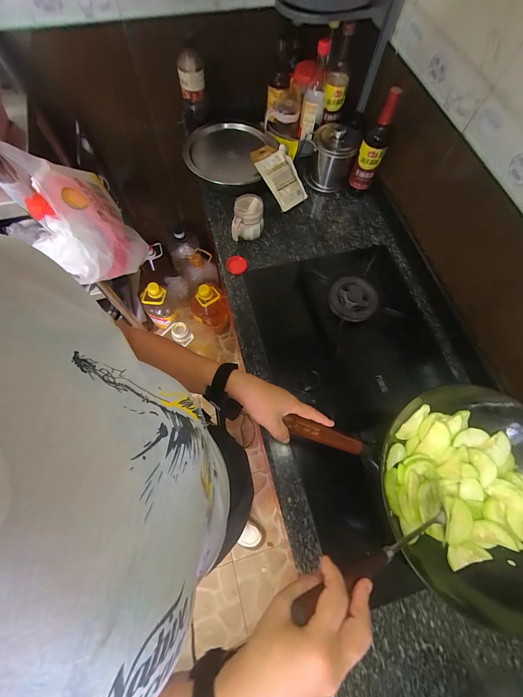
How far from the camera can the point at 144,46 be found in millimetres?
743

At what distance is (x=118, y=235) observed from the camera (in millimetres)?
710

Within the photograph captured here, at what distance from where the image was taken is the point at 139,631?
0.562ft

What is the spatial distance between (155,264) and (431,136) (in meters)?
1.20

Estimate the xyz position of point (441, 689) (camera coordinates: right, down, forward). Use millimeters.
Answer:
(322, 611, 489)

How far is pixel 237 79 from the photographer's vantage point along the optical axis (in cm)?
81.4

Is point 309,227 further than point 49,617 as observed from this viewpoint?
Yes

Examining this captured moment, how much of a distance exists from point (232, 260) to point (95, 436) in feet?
2.20

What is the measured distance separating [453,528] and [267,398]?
416mm

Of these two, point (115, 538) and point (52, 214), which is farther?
point (52, 214)

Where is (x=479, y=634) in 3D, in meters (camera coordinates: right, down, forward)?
(0.415, 0.545, 0.519)

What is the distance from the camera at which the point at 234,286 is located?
2.531ft

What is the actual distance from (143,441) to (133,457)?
0.01 meters

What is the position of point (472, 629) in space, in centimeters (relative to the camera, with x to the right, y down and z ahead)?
(40.5, 53.8, 52.3)

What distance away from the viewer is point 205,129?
0.83m

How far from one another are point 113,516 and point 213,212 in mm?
885

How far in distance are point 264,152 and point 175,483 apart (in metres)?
0.91

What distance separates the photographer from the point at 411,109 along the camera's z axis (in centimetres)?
64.4

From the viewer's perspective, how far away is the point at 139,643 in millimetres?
170

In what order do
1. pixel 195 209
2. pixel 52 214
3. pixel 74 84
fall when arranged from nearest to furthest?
pixel 52 214
pixel 74 84
pixel 195 209

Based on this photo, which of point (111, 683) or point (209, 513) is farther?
point (209, 513)

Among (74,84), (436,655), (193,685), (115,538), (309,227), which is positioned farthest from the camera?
(74,84)

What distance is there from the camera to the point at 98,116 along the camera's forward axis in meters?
1.02
